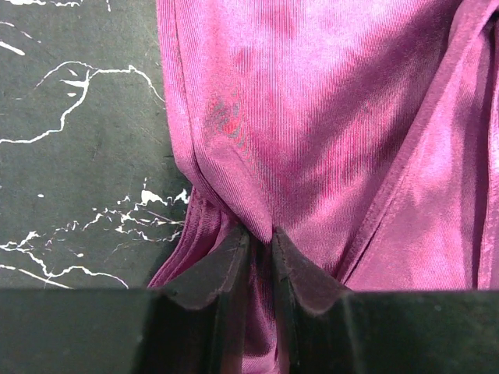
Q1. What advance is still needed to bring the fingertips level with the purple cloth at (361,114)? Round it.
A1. 3 centimeters

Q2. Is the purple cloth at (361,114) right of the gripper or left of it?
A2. Right

